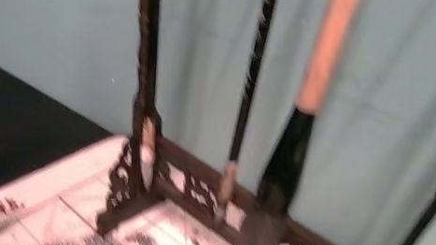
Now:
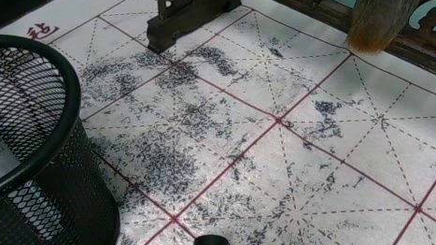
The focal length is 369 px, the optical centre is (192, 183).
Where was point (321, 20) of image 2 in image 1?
[223, 236]
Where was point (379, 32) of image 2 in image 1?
out of view
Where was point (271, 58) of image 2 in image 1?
out of view
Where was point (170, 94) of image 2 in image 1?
out of view
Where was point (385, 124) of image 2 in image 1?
out of view
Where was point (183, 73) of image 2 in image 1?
out of view
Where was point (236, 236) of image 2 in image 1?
out of view
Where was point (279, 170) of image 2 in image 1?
out of view
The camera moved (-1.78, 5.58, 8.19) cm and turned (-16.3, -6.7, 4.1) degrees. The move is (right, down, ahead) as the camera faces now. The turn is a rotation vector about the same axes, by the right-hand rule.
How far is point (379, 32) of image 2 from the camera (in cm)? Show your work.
Same point in image 1: out of view, so can't triangulate
Depth by eye ≈ 18.4 cm
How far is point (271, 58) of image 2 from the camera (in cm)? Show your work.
Same point in image 1: out of view, so can't triangulate
Depth by eye ≈ 28.6 cm
